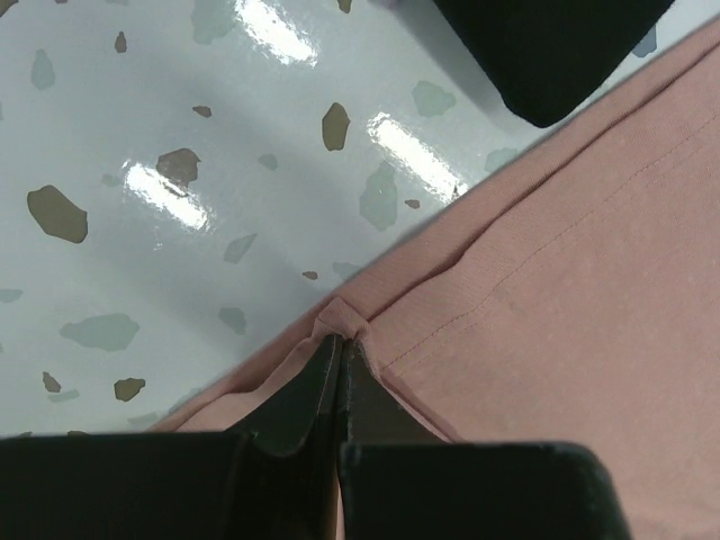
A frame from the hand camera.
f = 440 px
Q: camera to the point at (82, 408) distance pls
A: Around 6.2 inches.
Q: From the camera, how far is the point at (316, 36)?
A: 4.9 inches.
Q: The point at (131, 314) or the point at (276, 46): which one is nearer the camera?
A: The closer one is the point at (276, 46).
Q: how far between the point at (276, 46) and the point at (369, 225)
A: About 2.4 inches, straight-line.
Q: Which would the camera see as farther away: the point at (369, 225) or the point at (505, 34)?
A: It's the point at (369, 225).
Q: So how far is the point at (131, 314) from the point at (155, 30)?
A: roughly 3.5 inches
